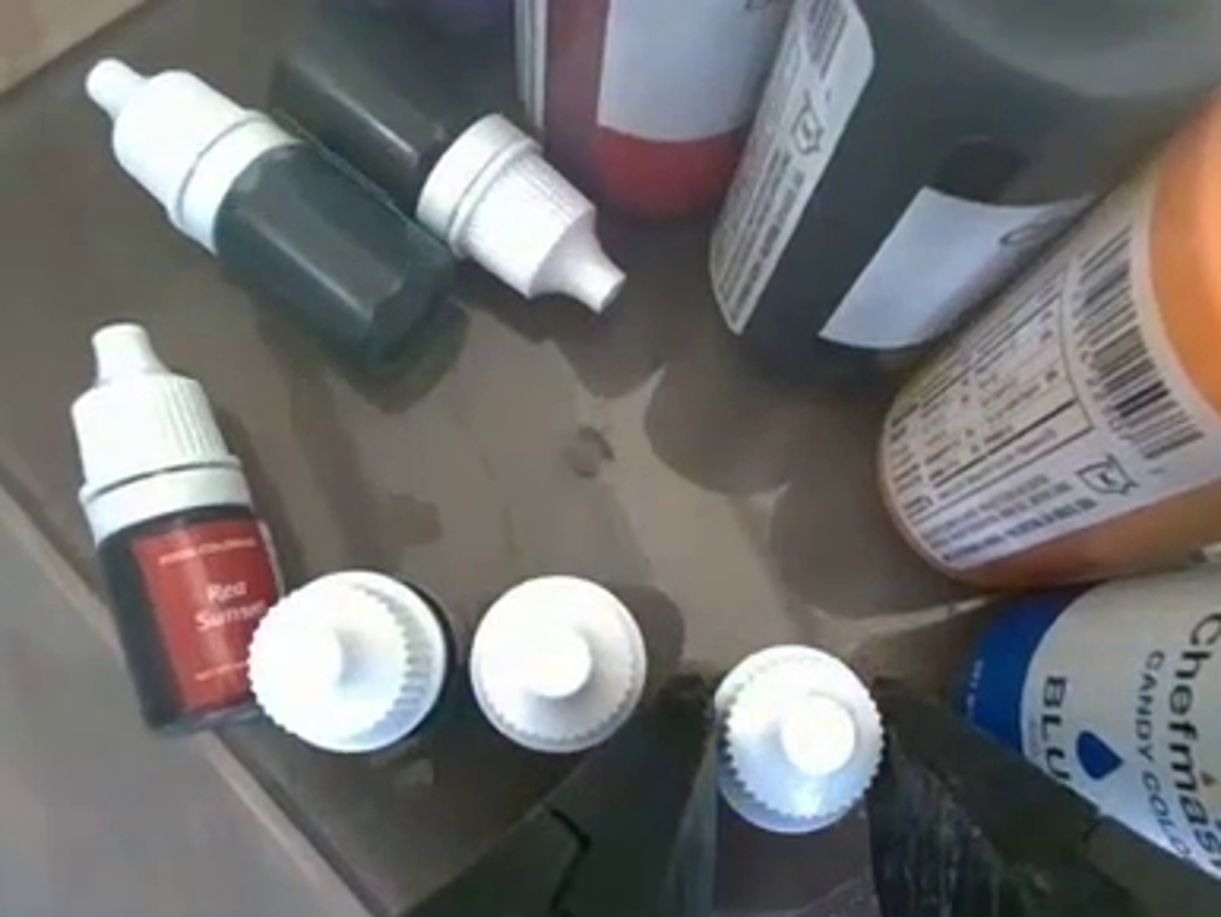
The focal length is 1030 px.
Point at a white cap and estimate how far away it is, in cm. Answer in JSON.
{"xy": [501, 207], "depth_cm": 12.6}
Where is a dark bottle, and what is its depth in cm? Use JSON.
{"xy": [178, 532], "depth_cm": 11.9}
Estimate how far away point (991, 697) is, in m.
0.125
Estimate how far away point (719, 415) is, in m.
0.143
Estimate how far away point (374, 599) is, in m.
0.100
